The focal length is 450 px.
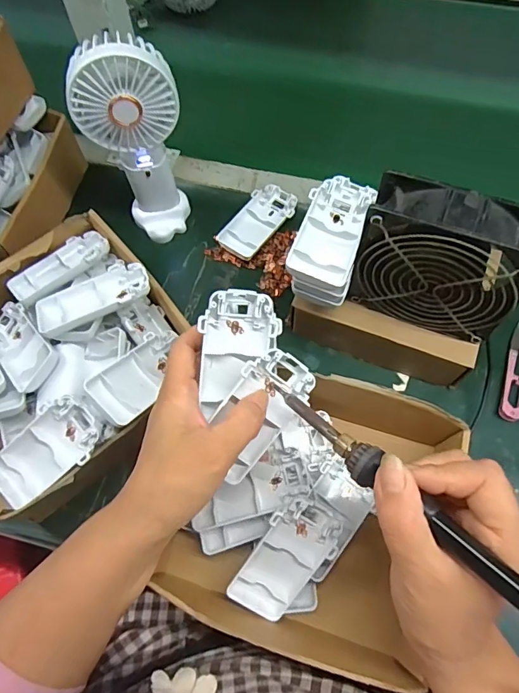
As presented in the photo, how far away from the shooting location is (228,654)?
0.373m

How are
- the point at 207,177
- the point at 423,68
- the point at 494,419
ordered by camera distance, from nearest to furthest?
the point at 494,419, the point at 207,177, the point at 423,68

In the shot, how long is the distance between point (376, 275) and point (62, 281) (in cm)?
27.4

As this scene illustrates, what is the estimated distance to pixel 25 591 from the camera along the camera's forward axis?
0.289 meters

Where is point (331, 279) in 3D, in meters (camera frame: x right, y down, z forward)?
(0.052, -0.048, 0.328)

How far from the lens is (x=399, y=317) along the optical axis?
1.293ft

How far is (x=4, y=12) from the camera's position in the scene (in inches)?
37.63

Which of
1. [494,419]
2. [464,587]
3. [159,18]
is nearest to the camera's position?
[464,587]

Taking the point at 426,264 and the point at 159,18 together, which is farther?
the point at 159,18

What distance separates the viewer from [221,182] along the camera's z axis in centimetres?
52.4

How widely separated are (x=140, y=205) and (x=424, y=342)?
326 millimetres

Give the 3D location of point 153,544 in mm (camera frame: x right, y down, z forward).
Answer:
(-64, 120, 275)

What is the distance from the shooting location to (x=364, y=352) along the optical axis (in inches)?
16.78

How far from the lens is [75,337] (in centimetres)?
37.3

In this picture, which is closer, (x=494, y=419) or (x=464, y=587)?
(x=464, y=587)

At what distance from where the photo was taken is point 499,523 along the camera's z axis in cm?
21.8

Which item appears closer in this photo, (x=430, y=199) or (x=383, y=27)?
(x=430, y=199)

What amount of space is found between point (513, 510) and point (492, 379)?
0.234m

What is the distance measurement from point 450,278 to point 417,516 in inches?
7.04

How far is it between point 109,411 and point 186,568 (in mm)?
142

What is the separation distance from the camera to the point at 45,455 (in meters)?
0.345

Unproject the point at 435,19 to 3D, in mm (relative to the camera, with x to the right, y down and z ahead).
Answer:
(275, -511, 707)

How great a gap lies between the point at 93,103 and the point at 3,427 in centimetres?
28.2
